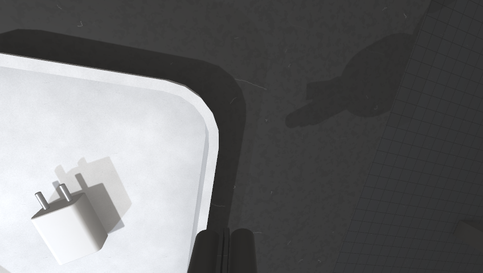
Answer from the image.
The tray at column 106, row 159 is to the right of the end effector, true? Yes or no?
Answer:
no
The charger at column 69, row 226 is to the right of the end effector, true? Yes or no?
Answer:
no
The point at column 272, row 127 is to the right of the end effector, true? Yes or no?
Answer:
yes
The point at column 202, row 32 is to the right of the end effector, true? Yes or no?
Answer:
no
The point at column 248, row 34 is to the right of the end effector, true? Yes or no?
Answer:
yes
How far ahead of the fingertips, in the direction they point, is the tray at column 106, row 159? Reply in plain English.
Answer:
The remaining forward travel before the fingers are even with the tray at column 106, row 159 is 9.4 cm.
